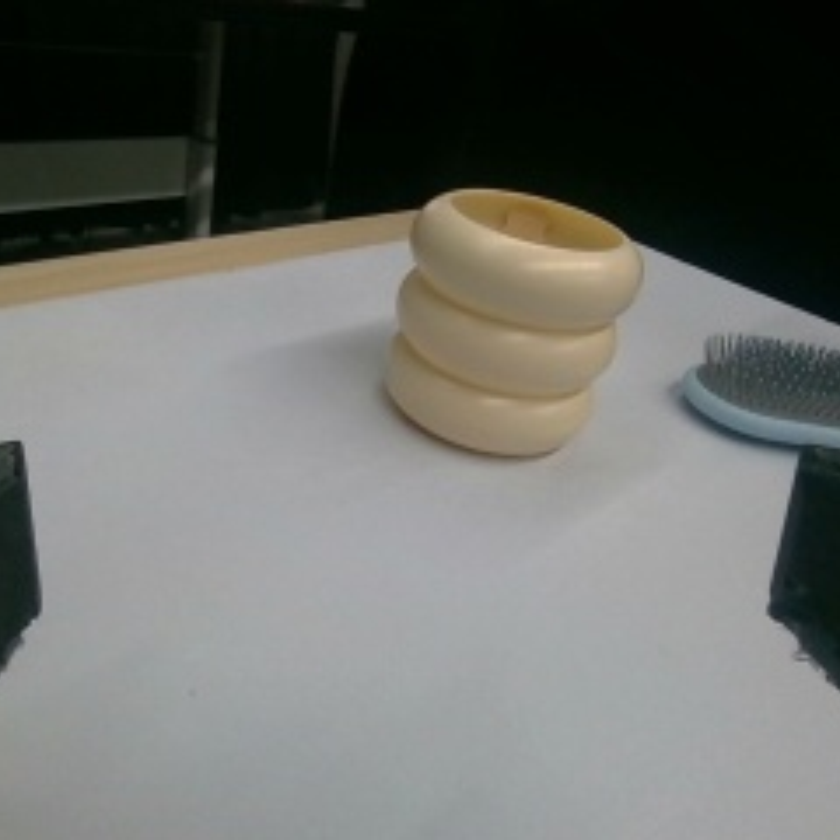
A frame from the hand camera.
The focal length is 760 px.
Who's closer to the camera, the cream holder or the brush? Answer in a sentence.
The cream holder is in front.

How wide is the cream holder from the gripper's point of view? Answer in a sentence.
My estimate is 98 mm.

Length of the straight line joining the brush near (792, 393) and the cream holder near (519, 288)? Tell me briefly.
Around 224 mm.

